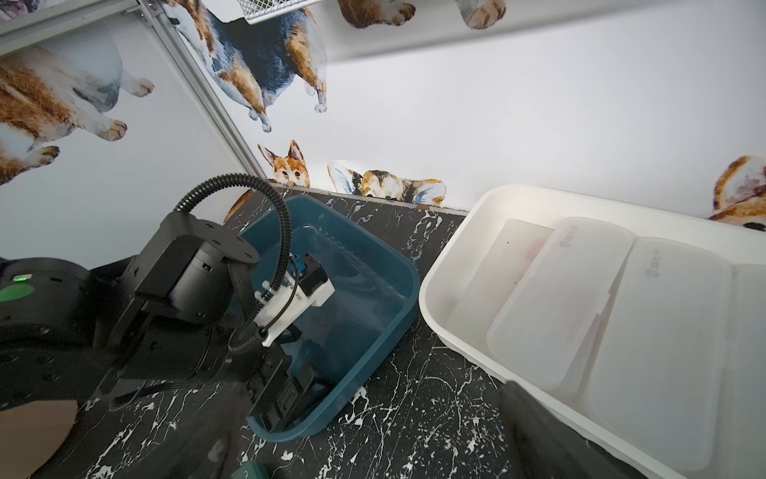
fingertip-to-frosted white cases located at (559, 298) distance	28.4 centimeters
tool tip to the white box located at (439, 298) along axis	20.4 centimeters
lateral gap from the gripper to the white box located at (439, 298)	8.0 centimeters right
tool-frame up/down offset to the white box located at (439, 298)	11.7 centimeters down
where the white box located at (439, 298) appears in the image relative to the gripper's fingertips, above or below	above
